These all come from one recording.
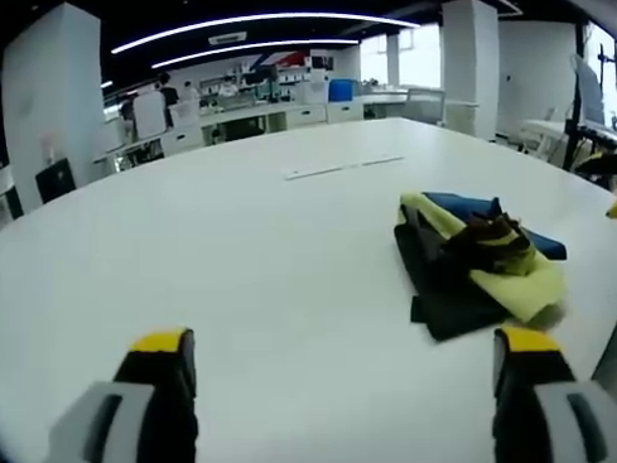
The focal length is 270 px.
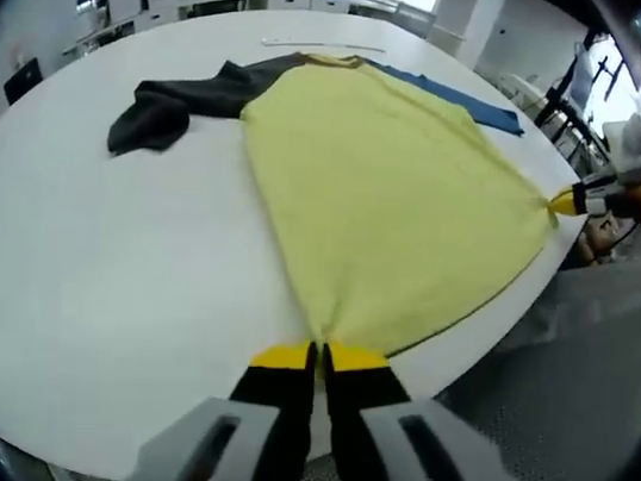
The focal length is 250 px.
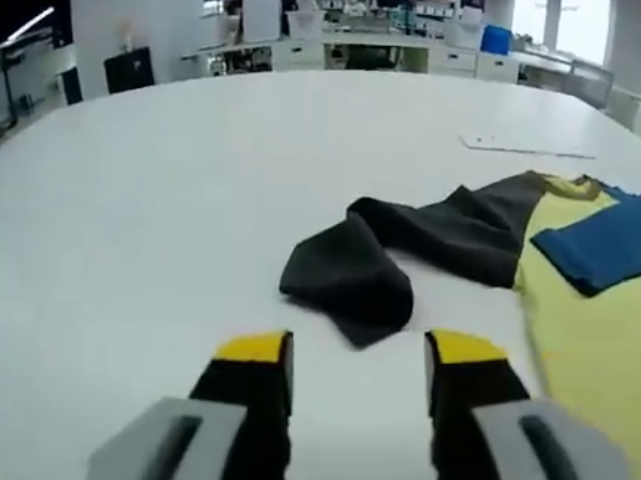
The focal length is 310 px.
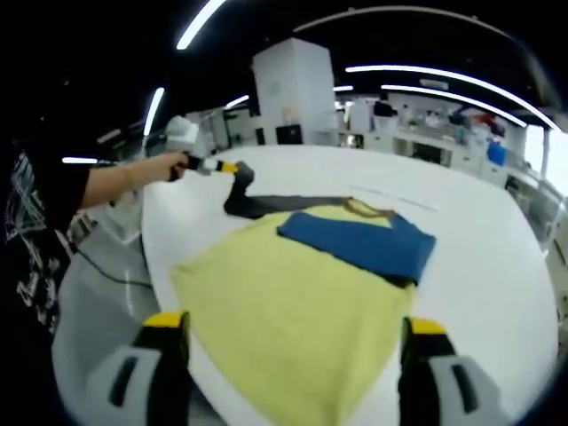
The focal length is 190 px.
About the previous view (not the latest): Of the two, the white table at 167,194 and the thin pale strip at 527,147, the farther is the thin pale strip.
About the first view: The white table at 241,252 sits 34cm from the camera.
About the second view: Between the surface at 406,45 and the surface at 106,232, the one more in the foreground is the surface at 106,232.
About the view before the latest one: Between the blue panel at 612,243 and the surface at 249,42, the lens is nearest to the blue panel at 612,243.
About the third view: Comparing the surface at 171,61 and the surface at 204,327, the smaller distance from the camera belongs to the surface at 204,327.
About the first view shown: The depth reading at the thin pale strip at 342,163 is 61cm.
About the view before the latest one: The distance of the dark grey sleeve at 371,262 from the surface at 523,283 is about 13cm.
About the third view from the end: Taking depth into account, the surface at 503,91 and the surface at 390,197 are 330cm apart.
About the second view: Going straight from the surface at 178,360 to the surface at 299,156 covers 18cm.
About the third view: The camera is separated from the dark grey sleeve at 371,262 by 22cm.
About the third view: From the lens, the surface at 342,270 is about 22cm away.
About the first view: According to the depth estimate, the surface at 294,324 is 23cm from the camera.
